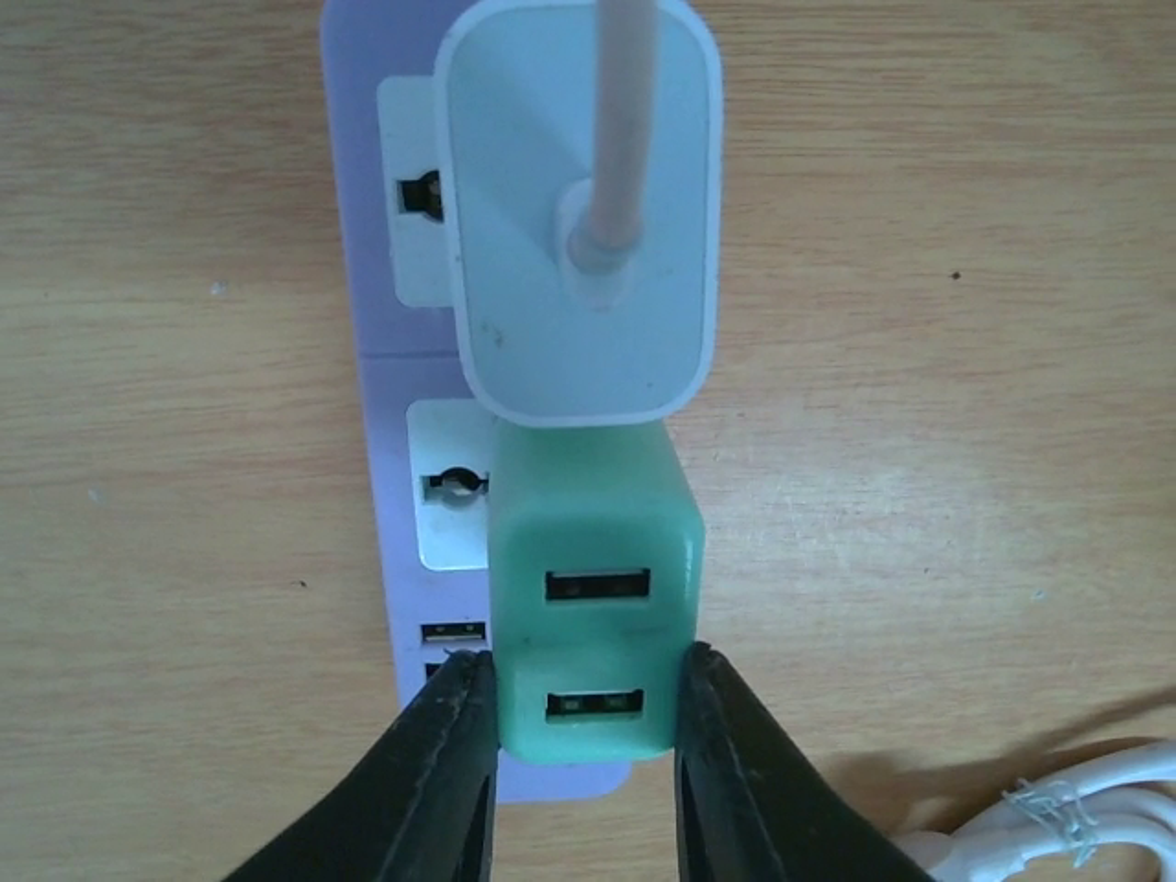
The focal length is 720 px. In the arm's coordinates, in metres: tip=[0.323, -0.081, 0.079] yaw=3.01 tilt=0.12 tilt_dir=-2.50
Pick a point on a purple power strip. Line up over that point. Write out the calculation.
Purple power strip: pixel (377, 41)
Going straight down, the gripper lands at: (586, 690)
Offset right in the picture ≈ -0.027 m
Offset up in the picture ≈ 0.082 m
Picture right, in the arm's axes = (cos(yaw), sin(yaw)) = (cos(3.01), sin(3.01)) = (-0.991, 0.131)
Picture up, in the arm's axes = (-sin(yaw), cos(yaw)) = (-0.131, -0.991)
Move = offset right * picture right + offset up * picture up = -0.027 * (-0.991, 0.131) + 0.082 * (-0.131, -0.991) = (0.016, -0.085) m
Target = tip + move = (0.323, -0.081) + (0.016, -0.085) = (0.339, -0.166) m
Length of the move = sqrt(0.016^2 + (-0.085)^2) = 0.086 m
Lined up to begin with (within 0.02 m)? 0.086 >= 0.02, so no
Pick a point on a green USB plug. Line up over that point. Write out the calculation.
Green USB plug: pixel (598, 533)
Going straight down, the gripper lands at: (586, 690)
Offset right in the picture ≈ 0.002 m
Offset up in the picture ≈ 0.026 m
Picture right, in the arm's axes = (cos(yaw), sin(yaw)) = (cos(3.01), sin(3.01)) = (-0.991, 0.131)
Picture up, in the arm's axes = (-sin(yaw), cos(yaw)) = (-0.131, -0.991)
Move = offset right * picture right + offset up * picture up = 0.002 * (-0.991, 0.131) + 0.026 * (-0.131, -0.991) = (-0.005, -0.026) m
Target = tip + move = (0.323, -0.081) + (-0.005, -0.026) = (0.318, -0.107) m
Length of the move = sqrt((-0.005)^2 + (-0.026)^2) = 0.026 m
Lined up to begin with (within 0.02 m)? 0.026 >= 0.02, so no
